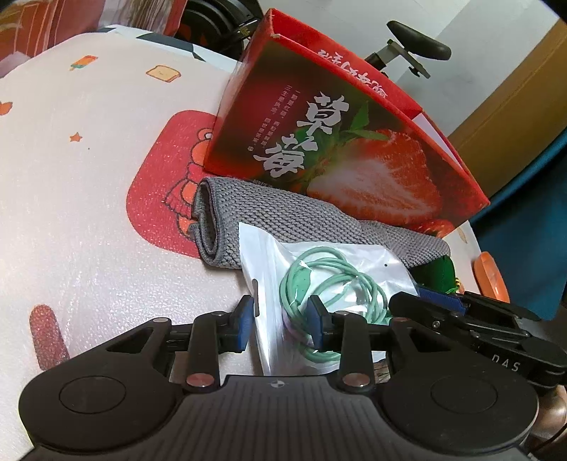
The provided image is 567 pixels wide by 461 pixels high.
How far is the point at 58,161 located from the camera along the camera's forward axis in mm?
143

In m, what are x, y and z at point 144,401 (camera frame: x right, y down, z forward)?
(-0.031, 0.037, 0.047)

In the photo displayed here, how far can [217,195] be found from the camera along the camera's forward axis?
0.170 m

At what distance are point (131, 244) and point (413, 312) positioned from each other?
0.187 metres

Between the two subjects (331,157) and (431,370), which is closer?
(431,370)

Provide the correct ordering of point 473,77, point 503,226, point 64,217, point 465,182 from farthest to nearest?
point 473,77 → point 503,226 → point 465,182 → point 64,217

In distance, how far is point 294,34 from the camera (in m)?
0.282

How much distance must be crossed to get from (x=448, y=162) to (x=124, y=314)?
279 millimetres

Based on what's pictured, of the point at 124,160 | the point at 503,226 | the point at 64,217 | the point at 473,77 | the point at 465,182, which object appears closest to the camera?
the point at 64,217

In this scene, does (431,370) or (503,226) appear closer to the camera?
(431,370)

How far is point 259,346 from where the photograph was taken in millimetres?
140

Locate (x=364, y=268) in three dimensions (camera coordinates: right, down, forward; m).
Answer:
(0.069, 0.024, 0.205)

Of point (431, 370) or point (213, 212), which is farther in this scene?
point (213, 212)

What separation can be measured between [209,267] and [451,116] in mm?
891

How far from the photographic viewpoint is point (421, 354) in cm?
6.5

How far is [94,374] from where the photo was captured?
0.167 feet

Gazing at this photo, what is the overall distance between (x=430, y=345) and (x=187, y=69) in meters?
0.395

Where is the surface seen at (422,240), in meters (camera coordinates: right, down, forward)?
(0.163, 0.002, 0.271)

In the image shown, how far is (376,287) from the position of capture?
0.188m

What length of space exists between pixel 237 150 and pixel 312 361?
16.1 centimetres

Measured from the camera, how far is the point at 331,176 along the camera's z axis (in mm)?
221

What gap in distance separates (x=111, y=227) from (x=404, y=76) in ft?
4.236

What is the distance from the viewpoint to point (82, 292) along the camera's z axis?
119 mm
